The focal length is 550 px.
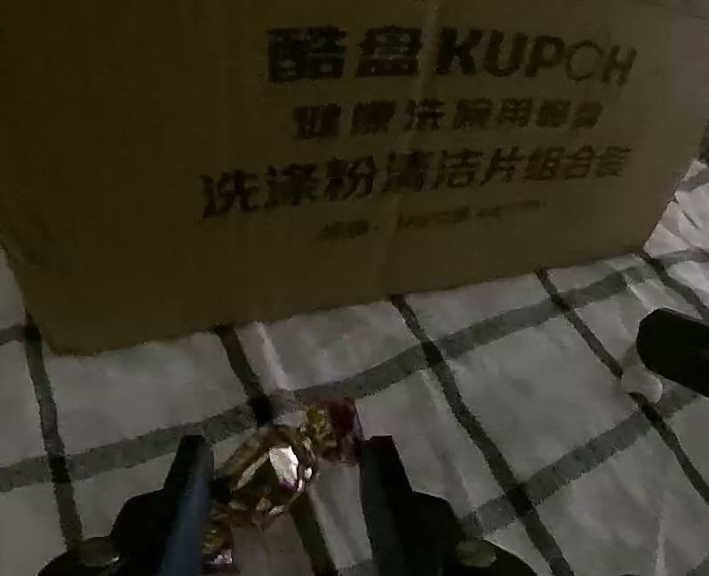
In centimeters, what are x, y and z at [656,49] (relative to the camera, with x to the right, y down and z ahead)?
(8.9, -6.8, 13.0)

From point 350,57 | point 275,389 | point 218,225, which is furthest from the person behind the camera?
point 275,389

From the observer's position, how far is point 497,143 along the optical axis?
0.460ft

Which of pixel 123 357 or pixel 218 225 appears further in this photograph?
pixel 123 357

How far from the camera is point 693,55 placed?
13.5cm

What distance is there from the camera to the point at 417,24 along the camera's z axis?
107 millimetres

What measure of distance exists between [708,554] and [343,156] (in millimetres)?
156

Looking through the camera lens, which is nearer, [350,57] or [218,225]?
[350,57]

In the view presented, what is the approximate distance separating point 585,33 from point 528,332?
0.098 m

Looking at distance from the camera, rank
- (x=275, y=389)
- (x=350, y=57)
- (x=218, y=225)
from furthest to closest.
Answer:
(x=275, y=389), (x=218, y=225), (x=350, y=57)

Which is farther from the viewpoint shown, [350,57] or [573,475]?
[573,475]

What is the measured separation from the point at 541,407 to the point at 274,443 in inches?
3.25

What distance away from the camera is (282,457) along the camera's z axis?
0.124m

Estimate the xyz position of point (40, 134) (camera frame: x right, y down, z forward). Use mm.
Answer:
(-63, -32, 96)

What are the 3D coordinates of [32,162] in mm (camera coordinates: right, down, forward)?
(-67, -28, 99)

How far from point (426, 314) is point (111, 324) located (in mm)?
98

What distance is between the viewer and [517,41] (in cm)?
11.7

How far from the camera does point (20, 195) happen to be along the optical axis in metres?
0.103

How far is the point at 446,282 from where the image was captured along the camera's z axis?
0.182 metres

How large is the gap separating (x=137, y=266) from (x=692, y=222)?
10.03 inches

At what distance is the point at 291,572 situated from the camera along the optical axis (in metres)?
0.117

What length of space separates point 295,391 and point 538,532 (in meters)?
0.079

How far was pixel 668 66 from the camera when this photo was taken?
13.6 cm
